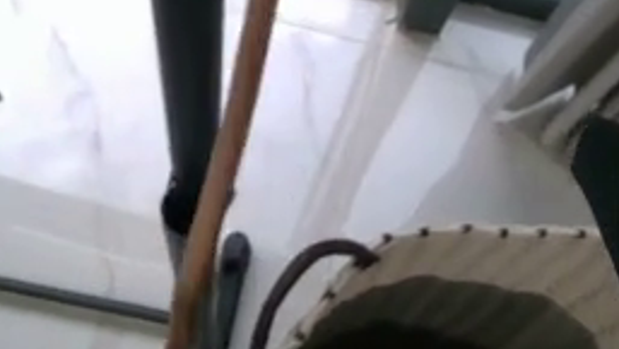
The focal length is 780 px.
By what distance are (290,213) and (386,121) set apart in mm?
211

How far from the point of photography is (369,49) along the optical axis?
1251 millimetres

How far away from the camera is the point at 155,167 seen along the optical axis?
1143 mm

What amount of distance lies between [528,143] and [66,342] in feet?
2.477

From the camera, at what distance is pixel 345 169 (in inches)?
46.57

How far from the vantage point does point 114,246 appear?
1097 mm

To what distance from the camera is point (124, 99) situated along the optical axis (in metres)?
1.168

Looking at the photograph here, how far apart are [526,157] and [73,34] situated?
0.728 meters

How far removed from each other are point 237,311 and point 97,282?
201 millimetres

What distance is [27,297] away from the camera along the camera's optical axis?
1054mm

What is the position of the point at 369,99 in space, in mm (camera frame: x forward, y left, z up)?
(1224, -90, 116)

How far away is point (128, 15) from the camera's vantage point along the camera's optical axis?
121.3 centimetres

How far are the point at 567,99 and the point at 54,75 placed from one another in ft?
2.531

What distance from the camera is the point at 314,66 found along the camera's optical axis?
1.229 metres

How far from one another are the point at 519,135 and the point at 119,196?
622 millimetres

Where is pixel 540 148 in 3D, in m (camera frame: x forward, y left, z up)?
(1.263, -0.356, 0.042)

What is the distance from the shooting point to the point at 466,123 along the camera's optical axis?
1.240 meters

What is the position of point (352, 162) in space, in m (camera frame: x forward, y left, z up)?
(1.189, -0.062, 0.019)
